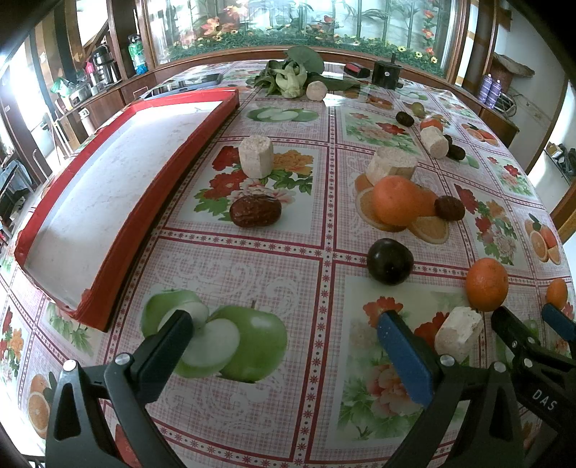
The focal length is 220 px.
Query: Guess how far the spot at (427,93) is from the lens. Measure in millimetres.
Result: ~344mm.
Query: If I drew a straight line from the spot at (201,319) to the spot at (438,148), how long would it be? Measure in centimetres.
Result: ~27.2cm.
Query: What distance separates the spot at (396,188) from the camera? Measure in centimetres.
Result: ~12.6cm.
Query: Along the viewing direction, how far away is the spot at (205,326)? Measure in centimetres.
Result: ~10.8cm.
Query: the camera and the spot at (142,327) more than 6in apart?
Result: No.
